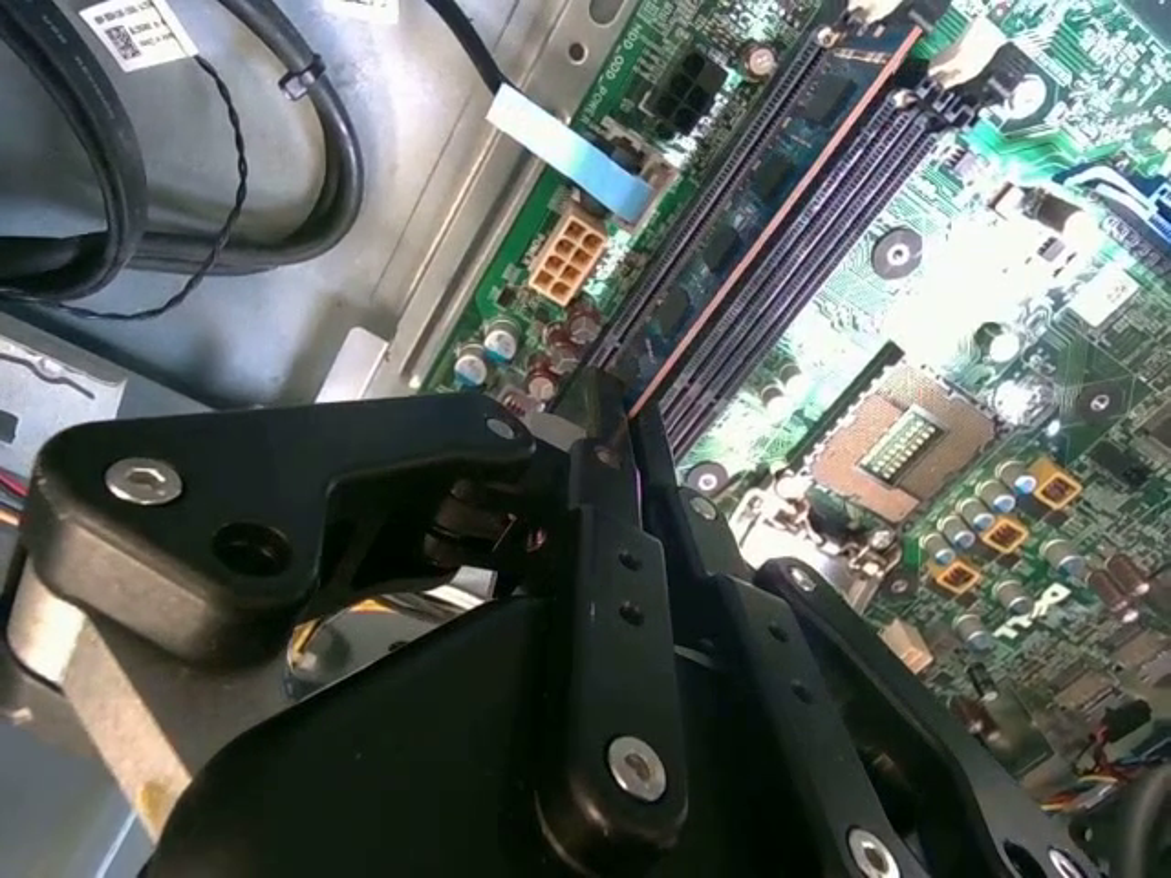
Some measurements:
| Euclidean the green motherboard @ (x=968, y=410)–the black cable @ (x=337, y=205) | 167 millimetres |
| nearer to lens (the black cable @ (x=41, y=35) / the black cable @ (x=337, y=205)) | The black cable @ (x=41, y=35) |
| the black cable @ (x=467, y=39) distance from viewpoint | 144 millimetres |
